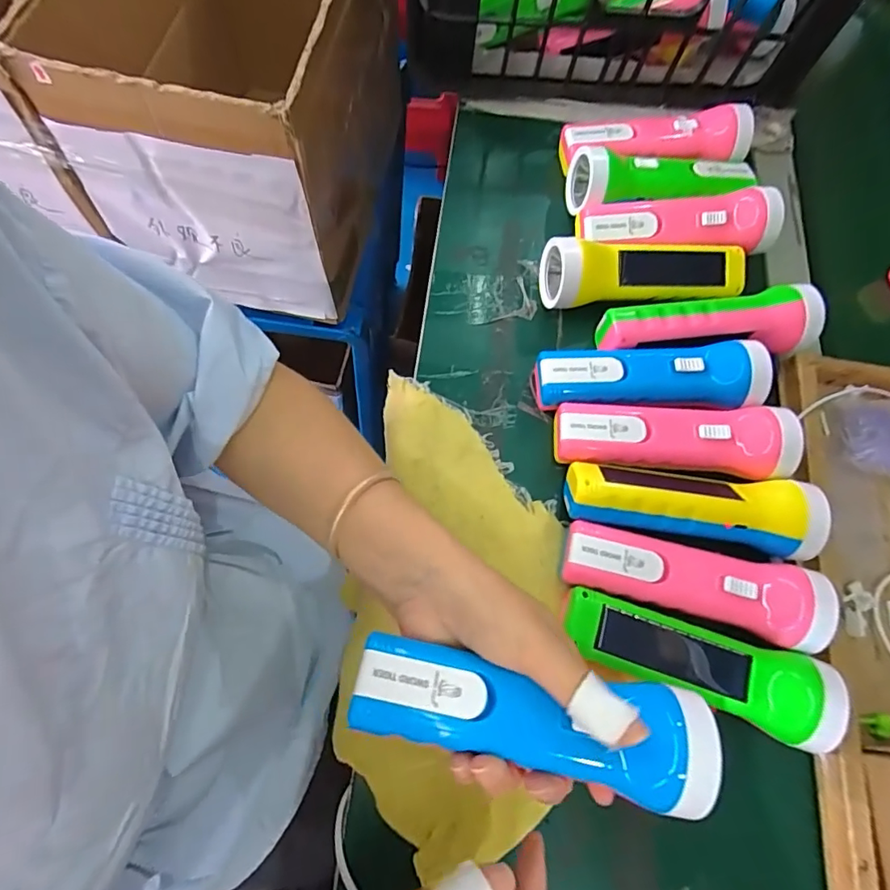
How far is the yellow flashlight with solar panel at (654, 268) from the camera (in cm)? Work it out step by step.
Endpoints: (538, 272), (745, 272)
Real span ≈ 16.8 cm
Span in pixels = 745 - 538 = 207 px
Focal length ≈ 510 px
Distance = focal length · real span / span in pixels = 510 · 16.8 / 207 = 41.4 cm
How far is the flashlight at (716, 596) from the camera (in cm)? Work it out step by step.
Endpoints: (566, 541), (839, 621)
Real span ≈ 18.6 cm
Span in pixels = √((839 - 566)² + (621 - 541)²) = 284 px
Distance = focal length · real span / span in pixels = 510 · 18.6 / 284 = 33.4 cm
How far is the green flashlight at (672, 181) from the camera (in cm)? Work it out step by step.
Endpoints: (564, 192), (749, 165)
Real span ≈ 16.1 cm
Span in pixels = √((749 - 564)² + (192 - 165)²) = 187 px
Distance = focal length · real span / span in pixels = 510 · 16.1 / 187 = 43.9 cm
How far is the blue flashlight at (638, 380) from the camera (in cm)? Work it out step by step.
Endpoints: (533, 377), (773, 374)
Real span ≈ 17.9 cm
Span in pixels = √((773 - 533)² + (377 - 374)²) = 240 px
Distance = focal length · real span / span in pixels = 510 · 17.9 / 240 = 38.0 cm
